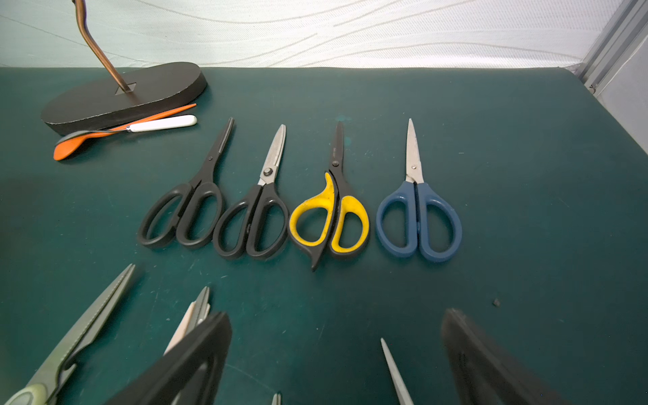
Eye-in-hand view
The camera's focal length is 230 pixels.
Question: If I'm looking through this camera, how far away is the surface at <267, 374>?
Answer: Roughly 14.6 centimetres.

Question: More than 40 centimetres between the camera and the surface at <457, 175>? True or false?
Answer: False.

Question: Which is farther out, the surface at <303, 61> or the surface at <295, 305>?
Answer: The surface at <303, 61>.

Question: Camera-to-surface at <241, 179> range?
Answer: Roughly 25.1 centimetres.

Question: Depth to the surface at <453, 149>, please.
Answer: Roughly 26.1 centimetres.

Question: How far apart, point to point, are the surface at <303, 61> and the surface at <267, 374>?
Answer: Roughly 41.7 centimetres.

